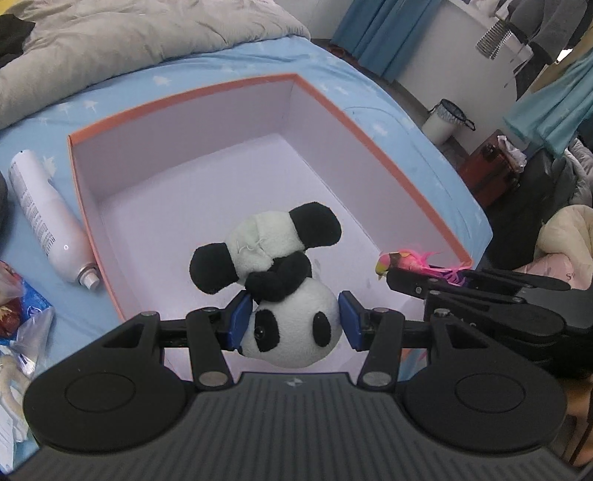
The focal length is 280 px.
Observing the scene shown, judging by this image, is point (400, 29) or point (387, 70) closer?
point (400, 29)

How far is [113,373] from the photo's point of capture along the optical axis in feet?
0.174

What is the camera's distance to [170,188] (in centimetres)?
31.4

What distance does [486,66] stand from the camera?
1325mm

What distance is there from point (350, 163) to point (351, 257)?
0.384 ft

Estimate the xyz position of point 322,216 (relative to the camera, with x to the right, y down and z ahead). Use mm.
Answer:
(15, -10, 171)

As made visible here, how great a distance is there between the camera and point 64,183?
0.864 ft

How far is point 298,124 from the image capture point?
0.367m

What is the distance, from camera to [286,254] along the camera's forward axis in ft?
0.511

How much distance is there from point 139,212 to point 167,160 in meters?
0.070

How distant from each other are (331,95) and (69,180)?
50.4 cm

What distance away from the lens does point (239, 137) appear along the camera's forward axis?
0.353 meters

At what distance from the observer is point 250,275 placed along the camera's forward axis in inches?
5.60

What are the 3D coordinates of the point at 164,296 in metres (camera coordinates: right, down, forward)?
(-0.137, 0.065, 0.257)

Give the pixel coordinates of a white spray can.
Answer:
(45, 215)

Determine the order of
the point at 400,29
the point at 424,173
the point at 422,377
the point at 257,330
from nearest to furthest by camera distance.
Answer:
the point at 422,377
the point at 257,330
the point at 424,173
the point at 400,29

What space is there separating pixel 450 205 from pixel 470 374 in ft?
1.694

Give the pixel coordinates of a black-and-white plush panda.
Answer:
(282, 281)

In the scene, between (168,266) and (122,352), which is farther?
(168,266)
